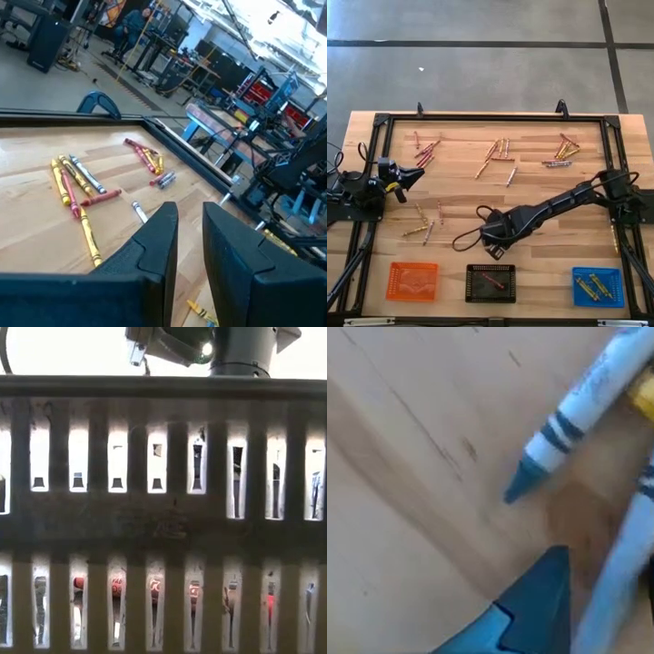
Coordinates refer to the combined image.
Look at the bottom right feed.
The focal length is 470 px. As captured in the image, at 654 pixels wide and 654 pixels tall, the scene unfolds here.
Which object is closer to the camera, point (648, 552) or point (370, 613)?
point (648, 552)

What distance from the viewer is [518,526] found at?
0.110 meters

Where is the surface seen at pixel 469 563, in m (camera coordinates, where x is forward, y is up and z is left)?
(0.115, -0.017, 0.004)

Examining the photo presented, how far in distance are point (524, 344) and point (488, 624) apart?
0.196 feet

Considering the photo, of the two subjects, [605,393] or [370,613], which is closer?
[605,393]

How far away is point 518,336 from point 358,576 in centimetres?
7.0

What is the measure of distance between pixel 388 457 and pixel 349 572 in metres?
0.031

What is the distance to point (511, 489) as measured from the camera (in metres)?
0.107

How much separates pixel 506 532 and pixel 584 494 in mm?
20

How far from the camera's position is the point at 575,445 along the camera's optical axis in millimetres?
100

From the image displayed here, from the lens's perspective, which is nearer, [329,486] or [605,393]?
[605,393]

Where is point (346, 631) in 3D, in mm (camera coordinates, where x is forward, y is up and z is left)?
(127, -36, 36)

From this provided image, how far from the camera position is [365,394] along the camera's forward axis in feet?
0.369

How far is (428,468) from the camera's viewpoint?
4.42 inches

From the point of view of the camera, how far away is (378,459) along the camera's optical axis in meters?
0.115

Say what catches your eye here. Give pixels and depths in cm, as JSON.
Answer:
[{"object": "grey crayon", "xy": [648, 504], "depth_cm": 9.6}]

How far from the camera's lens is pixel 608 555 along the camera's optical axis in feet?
0.346

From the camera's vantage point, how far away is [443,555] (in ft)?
0.380
